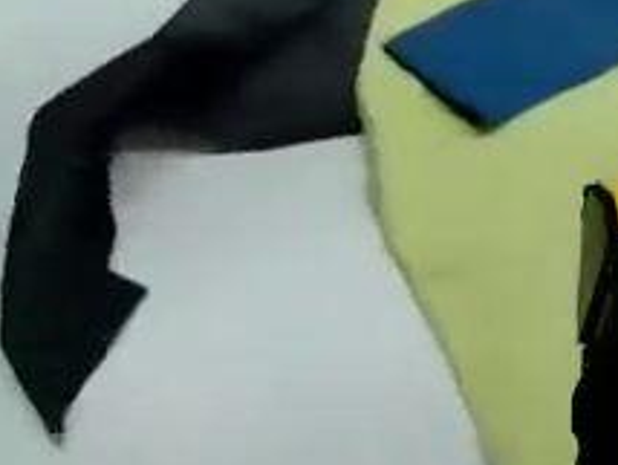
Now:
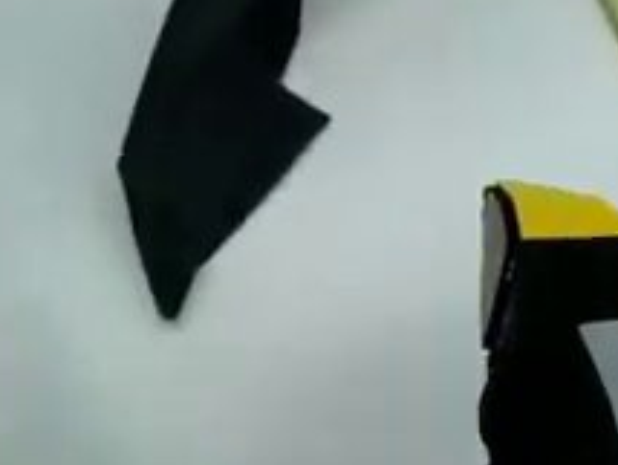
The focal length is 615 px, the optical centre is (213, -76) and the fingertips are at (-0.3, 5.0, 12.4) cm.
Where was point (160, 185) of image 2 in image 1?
[30, 331]
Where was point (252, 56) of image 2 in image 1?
[84, 248]
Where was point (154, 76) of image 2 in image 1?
[12, 257]
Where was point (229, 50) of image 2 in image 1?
[66, 243]
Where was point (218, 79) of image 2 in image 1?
[58, 264]
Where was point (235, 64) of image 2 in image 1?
[71, 254]
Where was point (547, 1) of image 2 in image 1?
[319, 198]
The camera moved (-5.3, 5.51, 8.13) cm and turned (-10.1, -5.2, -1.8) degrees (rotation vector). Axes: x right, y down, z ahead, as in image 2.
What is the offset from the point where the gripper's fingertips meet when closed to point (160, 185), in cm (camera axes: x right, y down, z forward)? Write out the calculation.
Same point in image 1: (30, 331)
Lens distortion: too large to triangulate
Depth ≈ 16.6 cm
Right of the camera ≈ -1.5 cm
Down from the camera ≈ 7.5 cm
Offset = (right, down, depth) - fingertips = (-1.5, 7.5, 16.6) - (-0.3, 5.0, 12.4) = (-1.2, 2.5, 4.2) cm
Between the fingers? no
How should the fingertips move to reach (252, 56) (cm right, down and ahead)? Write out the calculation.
Same point in image 1: (84, 248)
Lens distortion: too large to triangulate
Depth ≈ 19.4 cm
Right of the camera = (x - centre x) · depth / focal length = (252 - 213) · 19.4 / 615 = 1.2 cm
Down from the camera = (y - centre y) · depth / focal length = (56 - (-76)) · 19.4 / 615 = 4.2 cm
Offset = (right, down, depth) - fingertips = (1.2, 4.2, 19.4) - (-0.3, 5.0, 12.4) = (1.5, -0.8, 7.0) cm
Between the fingers? no
